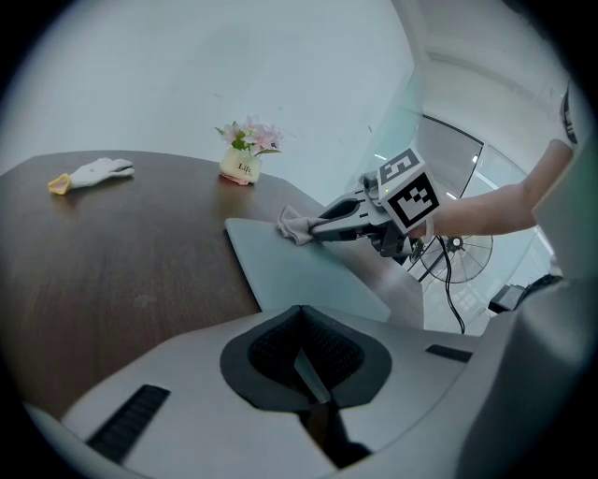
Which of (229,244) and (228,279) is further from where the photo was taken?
(229,244)

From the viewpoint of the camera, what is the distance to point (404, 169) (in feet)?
0.432

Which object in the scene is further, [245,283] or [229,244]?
[229,244]

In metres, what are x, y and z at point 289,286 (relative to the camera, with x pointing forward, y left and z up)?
(0.152, 0.013, -0.053)

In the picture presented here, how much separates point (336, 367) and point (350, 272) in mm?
174

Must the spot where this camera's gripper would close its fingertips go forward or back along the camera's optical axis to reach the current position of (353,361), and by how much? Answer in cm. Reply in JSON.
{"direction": "back", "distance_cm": 5.6}

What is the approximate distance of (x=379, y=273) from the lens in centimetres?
29.8

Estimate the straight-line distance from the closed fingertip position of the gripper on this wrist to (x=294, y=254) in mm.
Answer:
96

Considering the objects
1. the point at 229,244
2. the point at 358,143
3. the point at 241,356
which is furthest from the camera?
the point at 358,143

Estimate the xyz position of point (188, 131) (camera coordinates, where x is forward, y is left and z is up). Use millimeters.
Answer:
(360, 412, 394)

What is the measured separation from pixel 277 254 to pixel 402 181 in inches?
6.70

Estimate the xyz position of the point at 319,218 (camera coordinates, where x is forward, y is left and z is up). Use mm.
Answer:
(247, -32, 36)

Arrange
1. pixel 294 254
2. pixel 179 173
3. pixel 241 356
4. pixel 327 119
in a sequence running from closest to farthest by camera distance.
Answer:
pixel 241 356, pixel 294 254, pixel 179 173, pixel 327 119

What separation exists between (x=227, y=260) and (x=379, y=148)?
162.8 centimetres

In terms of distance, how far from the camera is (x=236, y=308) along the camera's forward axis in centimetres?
11.3

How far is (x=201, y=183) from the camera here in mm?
277

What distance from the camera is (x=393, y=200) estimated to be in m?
0.140

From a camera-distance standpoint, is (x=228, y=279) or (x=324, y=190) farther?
(x=324, y=190)

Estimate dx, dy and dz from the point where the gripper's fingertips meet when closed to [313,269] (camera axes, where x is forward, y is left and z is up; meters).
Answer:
(0.080, -0.009, 0.011)

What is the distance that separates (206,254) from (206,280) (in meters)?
0.036

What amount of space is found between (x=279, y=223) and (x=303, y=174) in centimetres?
71.7

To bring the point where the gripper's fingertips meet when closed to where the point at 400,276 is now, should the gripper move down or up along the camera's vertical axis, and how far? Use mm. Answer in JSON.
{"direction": "down", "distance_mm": 55}

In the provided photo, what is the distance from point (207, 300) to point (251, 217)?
0.582 ft

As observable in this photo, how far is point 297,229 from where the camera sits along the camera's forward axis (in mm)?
232

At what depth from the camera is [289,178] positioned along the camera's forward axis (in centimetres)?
79.1

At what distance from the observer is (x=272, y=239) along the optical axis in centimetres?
20.3

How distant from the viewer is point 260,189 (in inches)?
16.44
